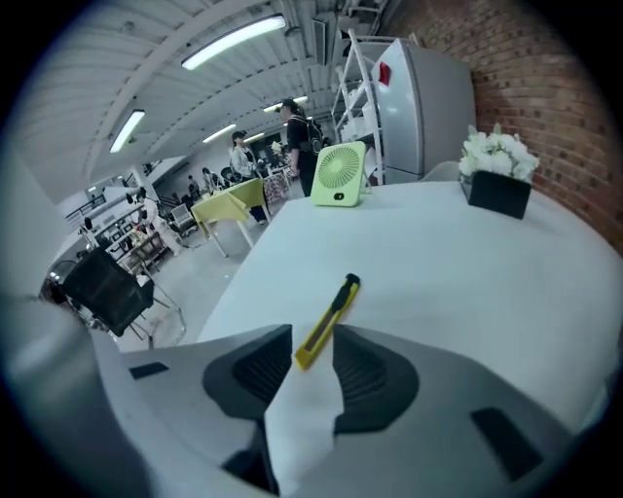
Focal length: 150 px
Say which is more distant from the camera: the yellow utility knife seen at (329, 320) or the green fan seen at (339, 175). Answer: The green fan.
Now find how far the yellow utility knife seen at (329, 320) is from point (293, 257). (Unit: centimetres) Roughly is fine. Answer: 12 cm.
Distance of point (399, 262) from the lens in centimetres? Roughly is fine. Answer: 17 cm.
What's the distance from my viewpoint to point (259, 220) in centimetres? Roughly is fine. Answer: 256 cm.
